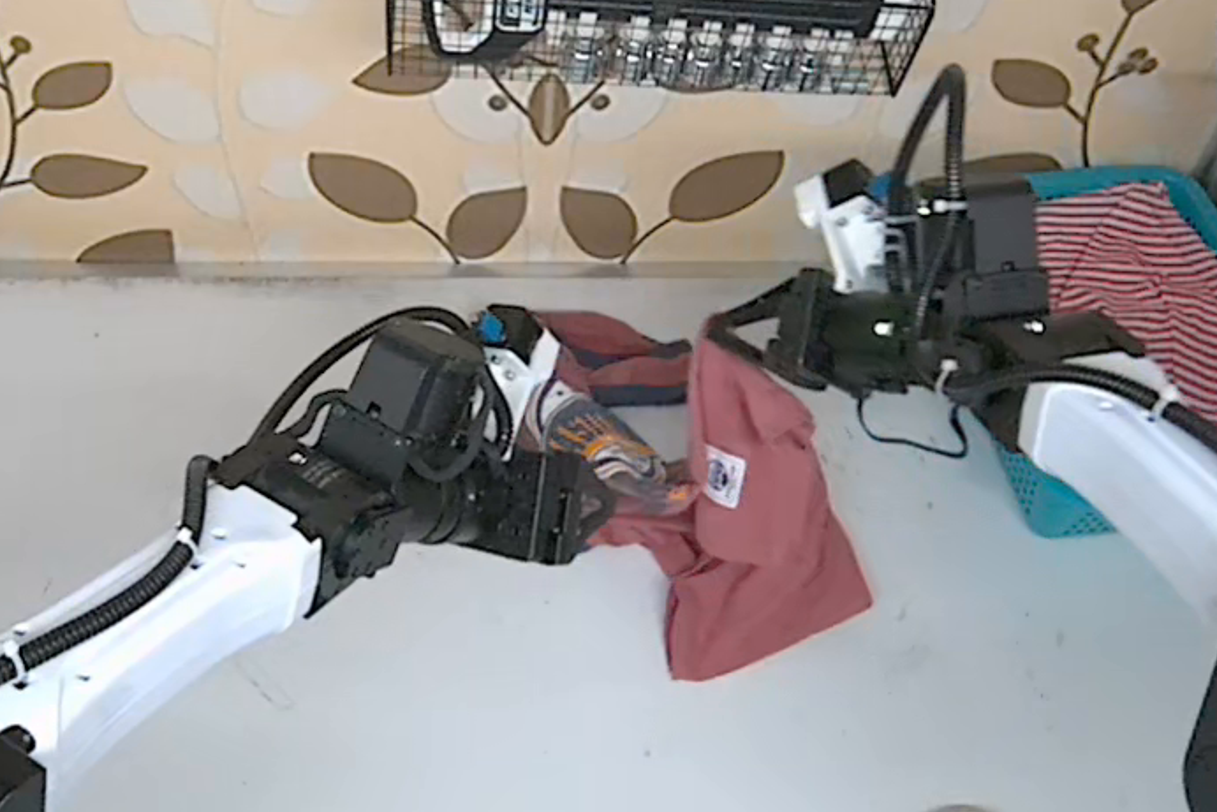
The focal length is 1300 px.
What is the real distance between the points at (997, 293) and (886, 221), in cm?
12.0
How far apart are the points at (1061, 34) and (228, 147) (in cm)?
71.1
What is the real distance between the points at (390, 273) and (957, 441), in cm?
60.1
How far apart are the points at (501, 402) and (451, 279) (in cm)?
54.7
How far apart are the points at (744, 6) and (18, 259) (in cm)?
76.2
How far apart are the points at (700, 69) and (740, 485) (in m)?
0.295
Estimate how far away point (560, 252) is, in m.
1.251
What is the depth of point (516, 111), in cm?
112.7
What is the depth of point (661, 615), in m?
0.992
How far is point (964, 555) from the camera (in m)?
1.024
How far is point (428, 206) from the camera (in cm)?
122.1
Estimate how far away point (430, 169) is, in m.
1.177
